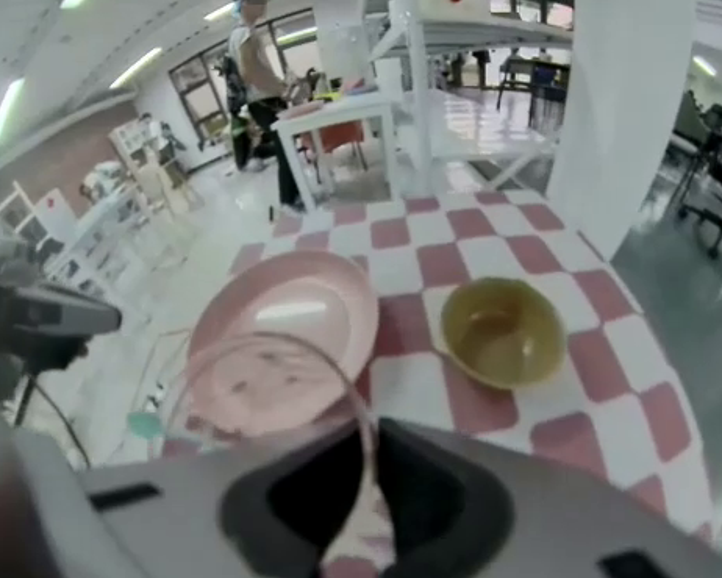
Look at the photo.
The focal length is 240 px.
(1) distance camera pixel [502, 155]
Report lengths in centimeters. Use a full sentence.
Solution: Pixel [502, 155] lies at roughly 67.1cm from the camera.
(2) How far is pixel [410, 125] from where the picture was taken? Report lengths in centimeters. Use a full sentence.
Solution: Measured from the camera, pixel [410, 125] is 101.7cm away.
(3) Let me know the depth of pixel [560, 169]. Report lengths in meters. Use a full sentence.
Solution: From the lens, pixel [560, 169] is about 0.564m away.
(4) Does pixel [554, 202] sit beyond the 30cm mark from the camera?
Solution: yes
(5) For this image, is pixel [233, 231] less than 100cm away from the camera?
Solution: no
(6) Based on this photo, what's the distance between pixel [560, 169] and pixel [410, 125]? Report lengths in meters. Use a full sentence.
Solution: Pixel [560, 169] and pixel [410, 125] sit about 0.728m from each other.
